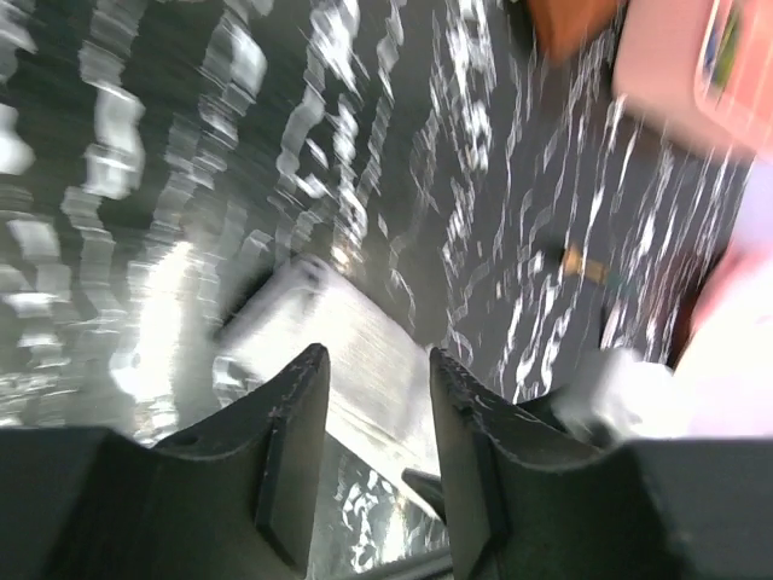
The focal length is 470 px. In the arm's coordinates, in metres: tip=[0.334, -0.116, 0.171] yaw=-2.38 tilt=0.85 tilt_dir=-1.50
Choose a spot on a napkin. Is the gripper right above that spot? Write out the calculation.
Napkin: pixel (344, 346)
Going straight down, the gripper lands at: (221, 271)
Offset right in the picture ≈ 0.073 m
Offset up in the picture ≈ -0.056 m
Picture right, in the arm's axes = (cos(yaw), sin(yaw)) = (cos(-2.38), sin(-2.38)) = (-0.724, -0.690)
Picture up, in the arm's axes = (-sin(yaw), cos(yaw)) = (0.690, -0.724)
Move = offset right × picture right + offset up × picture up = 0.073 × (-0.724, -0.690) + (-0.056) × (0.690, -0.724) = (-0.091, -0.010) m
New position = tip + move = (0.334, -0.116) + (-0.091, -0.010) = (0.243, -0.126) m
Distance to move = √((-0.091)² + (-0.010)²) = 0.092 m
Lined up (within 0.02 m)? 0.092 ≥ 0.02, so no
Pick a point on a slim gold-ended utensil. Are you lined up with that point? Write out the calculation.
Slim gold-ended utensil: pixel (582, 260)
Going straight down, the gripper lands at: (221, 271)
Offset right in the picture ≈ 0.371 m
Offset up in the picture ≈ -0.026 m, after correcting for the viewing angle (in raw pixels, the point is above the landing spot)
Picture right, in the arm's axes = (cos(yaw), sin(yaw)) = (cos(-2.38), sin(-2.38)) = (-0.724, -0.690)
Picture up, in the arm's axes = (-sin(yaw), cos(yaw)) = (0.690, -0.724)
Move = offset right × picture right + offset up × picture up = 0.371 × (-0.724, -0.690) + (-0.026) × (0.690, -0.724) = (-0.287, -0.237) m
New position = tip + move = (0.334, -0.116) + (-0.287, -0.237) = (0.047, -0.353) m
Distance to move = √((-0.287)² + (-0.237)²) = 0.372 m
Lined up (within 0.02 m)? 0.372 ≥ 0.02, so no
